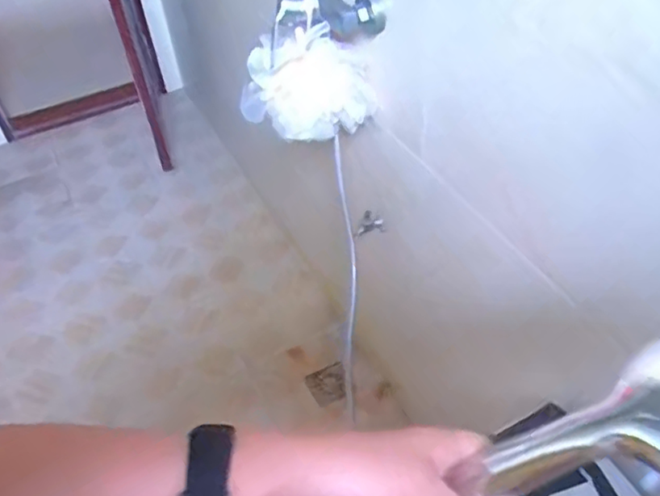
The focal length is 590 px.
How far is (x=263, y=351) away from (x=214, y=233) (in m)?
0.576

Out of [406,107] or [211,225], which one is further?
[211,225]

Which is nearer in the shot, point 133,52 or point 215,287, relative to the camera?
point 215,287

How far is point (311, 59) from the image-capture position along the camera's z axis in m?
0.916

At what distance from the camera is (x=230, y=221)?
2145mm

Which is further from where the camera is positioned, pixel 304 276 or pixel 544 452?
pixel 304 276

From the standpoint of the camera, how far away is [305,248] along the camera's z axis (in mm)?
1834

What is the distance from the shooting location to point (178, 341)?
180.2 cm

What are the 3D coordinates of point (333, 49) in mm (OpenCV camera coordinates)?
(6, -309, 926)

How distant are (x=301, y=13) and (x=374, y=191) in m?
0.361

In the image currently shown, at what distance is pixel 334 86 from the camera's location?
3.121ft

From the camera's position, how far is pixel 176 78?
8.280ft

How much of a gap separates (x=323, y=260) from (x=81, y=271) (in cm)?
86.9

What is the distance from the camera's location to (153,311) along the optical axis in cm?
188.6

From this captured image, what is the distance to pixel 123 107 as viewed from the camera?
8.147ft

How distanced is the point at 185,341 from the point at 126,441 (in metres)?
1.507

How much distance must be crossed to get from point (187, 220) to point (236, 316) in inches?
22.11

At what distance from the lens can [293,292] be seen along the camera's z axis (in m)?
1.796

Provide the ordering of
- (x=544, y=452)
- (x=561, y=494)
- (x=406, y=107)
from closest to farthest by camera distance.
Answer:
(x=544, y=452) → (x=561, y=494) → (x=406, y=107)

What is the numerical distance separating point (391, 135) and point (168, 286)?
3.888ft

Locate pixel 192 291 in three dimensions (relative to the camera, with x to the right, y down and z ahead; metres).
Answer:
(-0.436, 0.137, 1.882)

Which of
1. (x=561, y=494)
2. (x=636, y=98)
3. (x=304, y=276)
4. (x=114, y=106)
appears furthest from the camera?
(x=114, y=106)

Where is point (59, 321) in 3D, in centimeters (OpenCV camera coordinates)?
(-89.1, 24.3, 195.3)
